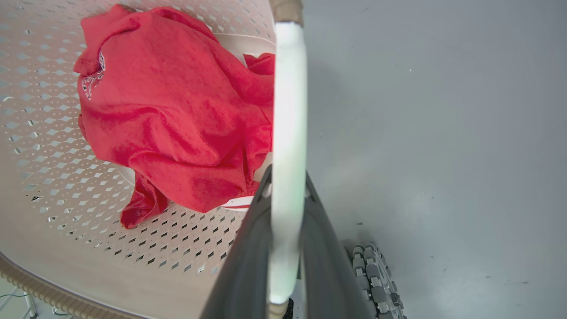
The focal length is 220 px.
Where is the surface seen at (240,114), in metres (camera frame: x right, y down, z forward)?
(-0.036, -0.038, 0.191)

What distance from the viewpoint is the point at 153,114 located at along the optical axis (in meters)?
0.182

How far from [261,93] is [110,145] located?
141 mm

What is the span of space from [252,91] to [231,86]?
0.019 metres

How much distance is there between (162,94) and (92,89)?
0.238 ft

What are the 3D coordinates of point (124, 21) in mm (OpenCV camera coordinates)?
(-135, -117, 183)

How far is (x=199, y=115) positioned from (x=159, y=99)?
3.2cm

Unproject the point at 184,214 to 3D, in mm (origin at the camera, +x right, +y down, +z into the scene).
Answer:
(-108, 65, 246)

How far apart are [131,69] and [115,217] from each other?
0.168 m

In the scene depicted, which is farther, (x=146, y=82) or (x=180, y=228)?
(x=180, y=228)

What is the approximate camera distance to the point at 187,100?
17.4 centimetres

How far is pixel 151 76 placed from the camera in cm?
17.1

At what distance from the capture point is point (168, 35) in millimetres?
180

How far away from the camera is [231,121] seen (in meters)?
0.189

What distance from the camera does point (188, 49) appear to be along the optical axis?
0.596 ft

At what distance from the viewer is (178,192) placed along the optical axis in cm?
19.0

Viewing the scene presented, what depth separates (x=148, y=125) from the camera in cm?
18.6

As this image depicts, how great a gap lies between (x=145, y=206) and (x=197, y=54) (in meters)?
0.168

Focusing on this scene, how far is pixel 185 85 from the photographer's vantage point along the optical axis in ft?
0.576
